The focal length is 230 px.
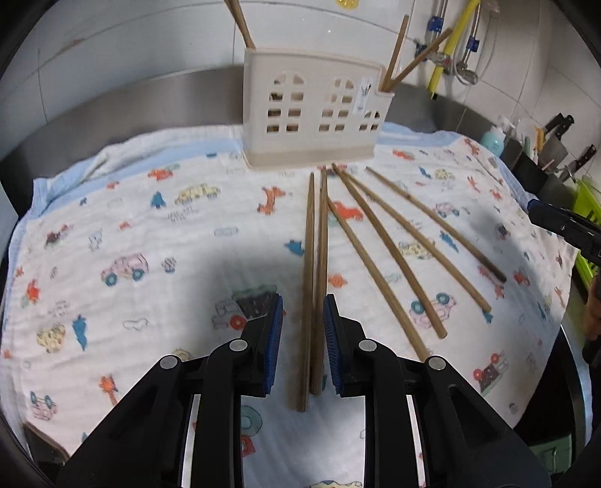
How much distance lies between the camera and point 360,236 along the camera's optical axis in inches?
8.56

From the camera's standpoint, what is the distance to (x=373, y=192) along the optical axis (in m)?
0.266

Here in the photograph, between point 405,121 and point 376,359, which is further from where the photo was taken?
point 405,121

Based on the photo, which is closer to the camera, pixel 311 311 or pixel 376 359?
pixel 376 359

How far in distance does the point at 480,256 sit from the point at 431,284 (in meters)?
0.107

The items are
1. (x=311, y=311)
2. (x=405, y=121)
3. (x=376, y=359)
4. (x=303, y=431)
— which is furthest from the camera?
(x=405, y=121)

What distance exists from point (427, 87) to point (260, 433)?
2.191ft

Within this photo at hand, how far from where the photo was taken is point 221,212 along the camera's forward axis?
21.3 cm

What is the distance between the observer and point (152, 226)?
19.0cm

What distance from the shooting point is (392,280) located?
0.189 metres

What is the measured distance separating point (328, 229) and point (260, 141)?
12.6cm

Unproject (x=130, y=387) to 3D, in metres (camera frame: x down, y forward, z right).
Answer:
(0.098, 0.101, -0.117)

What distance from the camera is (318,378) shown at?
13.2 centimetres

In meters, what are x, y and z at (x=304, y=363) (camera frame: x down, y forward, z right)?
(0.079, 0.137, 0.001)

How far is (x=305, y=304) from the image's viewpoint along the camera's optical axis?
0.166 m

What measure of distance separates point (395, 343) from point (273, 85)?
0.254m

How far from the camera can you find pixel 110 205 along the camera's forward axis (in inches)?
7.82

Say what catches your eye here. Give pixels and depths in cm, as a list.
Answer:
- cartoon-print cloth [158,233]: 18.6 cm
- beige holder [315,112]: 23.0 cm
